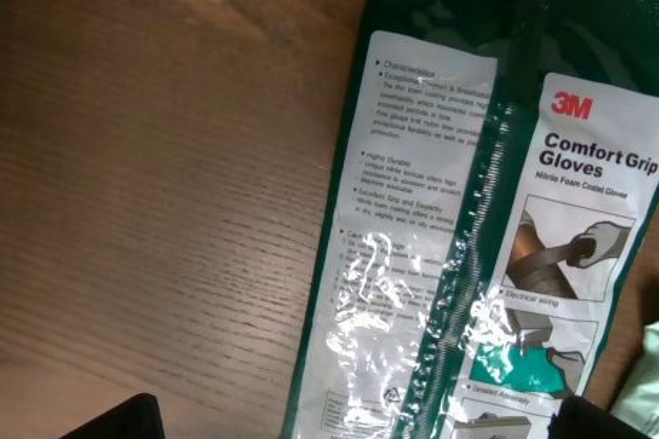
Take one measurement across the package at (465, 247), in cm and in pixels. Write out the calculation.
Physical size ≈ 13.0 cm
Edge pixels: (324, 220), (622, 278)
Size in the image = √((622 − 324)² + (278 − 220)²) = 304 px
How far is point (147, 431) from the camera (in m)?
0.091
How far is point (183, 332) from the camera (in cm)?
22.7
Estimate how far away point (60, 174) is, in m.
0.209
